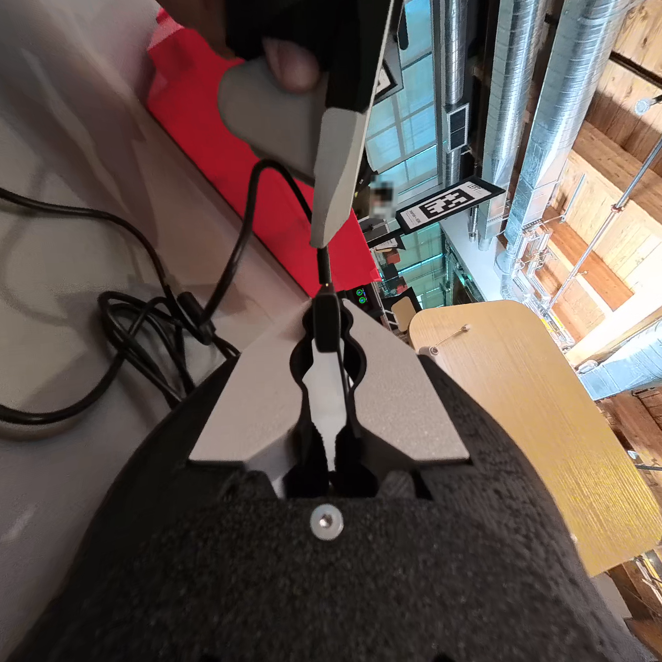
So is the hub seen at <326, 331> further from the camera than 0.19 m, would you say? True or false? false
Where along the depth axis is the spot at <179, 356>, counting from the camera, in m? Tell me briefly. 0.13 m from the camera.
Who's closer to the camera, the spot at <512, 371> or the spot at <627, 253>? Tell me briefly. It's the spot at <512, 371>.
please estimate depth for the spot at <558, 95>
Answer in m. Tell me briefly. 2.54 m.
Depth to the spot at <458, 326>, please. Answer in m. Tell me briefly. It's about 0.42 m away.
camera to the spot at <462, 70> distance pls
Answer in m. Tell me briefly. 3.98 m from the camera.
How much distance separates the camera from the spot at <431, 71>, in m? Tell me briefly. Its depth is about 4.58 m.
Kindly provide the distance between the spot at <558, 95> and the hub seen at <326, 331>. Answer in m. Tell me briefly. They're about 3.86 m apart.
